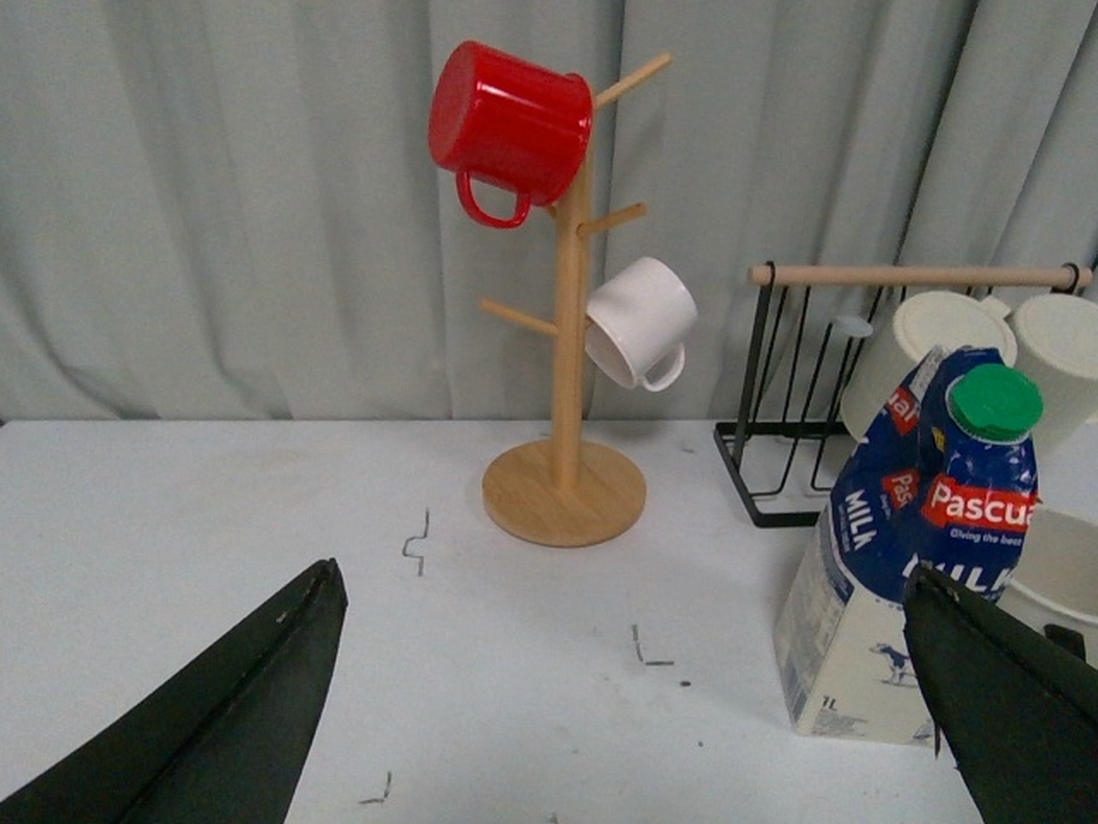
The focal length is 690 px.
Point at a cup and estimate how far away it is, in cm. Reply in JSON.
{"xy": [642, 313], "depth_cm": 46.2}
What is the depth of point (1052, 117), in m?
0.476
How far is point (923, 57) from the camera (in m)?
0.461
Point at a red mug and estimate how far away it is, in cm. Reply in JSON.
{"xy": [508, 127], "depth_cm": 35.3}
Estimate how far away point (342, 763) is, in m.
0.346
